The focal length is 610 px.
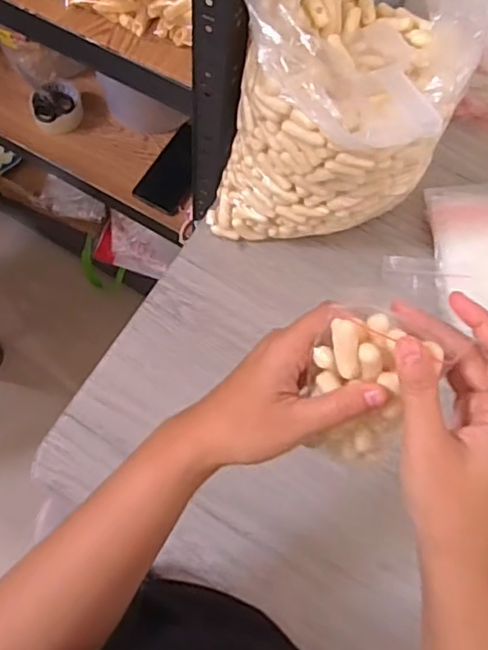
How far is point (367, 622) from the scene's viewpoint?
0.578m

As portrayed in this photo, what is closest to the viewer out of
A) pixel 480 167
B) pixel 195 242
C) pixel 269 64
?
pixel 269 64

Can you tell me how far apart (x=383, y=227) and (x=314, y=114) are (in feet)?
0.848

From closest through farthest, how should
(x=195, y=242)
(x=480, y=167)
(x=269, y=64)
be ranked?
(x=269, y=64), (x=195, y=242), (x=480, y=167)

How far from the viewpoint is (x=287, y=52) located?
1.361 feet

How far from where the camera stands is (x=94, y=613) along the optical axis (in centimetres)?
37.2

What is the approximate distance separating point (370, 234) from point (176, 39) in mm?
296

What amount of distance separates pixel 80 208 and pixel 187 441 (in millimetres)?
1035

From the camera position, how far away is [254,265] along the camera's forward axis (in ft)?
2.130

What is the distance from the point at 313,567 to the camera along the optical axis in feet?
1.915

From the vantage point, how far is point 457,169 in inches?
28.84

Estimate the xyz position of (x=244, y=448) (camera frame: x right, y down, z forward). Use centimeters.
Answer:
(-0.2, 6.4, 36.2)

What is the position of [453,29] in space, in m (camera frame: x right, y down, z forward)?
(0.158, -0.224, 0.442)

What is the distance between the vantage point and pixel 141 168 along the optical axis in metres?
1.010

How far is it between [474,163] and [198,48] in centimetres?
37.8

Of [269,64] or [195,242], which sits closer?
[269,64]

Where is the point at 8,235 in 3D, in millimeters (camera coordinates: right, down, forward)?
(-617, -234, 1521)

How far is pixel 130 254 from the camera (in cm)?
133.8

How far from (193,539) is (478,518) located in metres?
0.291

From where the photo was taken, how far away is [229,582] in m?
0.572

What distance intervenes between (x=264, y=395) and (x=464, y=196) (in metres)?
0.410
